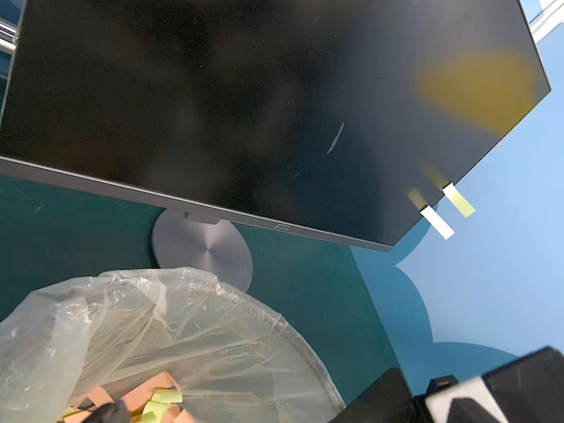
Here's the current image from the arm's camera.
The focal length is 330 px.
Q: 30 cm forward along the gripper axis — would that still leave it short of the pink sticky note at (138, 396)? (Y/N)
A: N
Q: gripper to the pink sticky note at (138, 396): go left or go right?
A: I'm going with left.
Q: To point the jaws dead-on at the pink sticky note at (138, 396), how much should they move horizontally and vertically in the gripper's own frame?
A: Move 12.8 cm left and 16.3 cm down.
